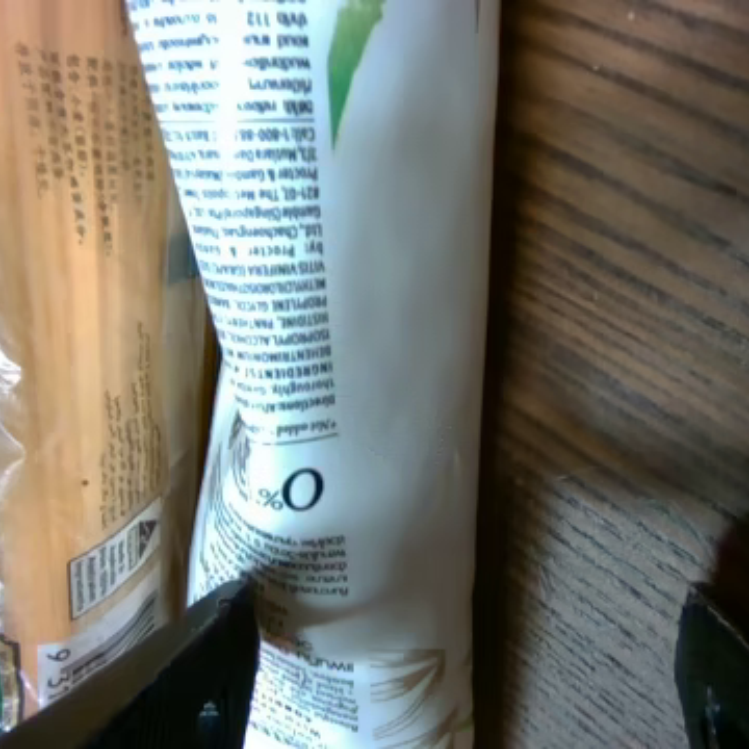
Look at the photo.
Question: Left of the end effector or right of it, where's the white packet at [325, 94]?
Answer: left

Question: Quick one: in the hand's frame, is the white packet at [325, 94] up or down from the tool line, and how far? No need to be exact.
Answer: up 7 cm

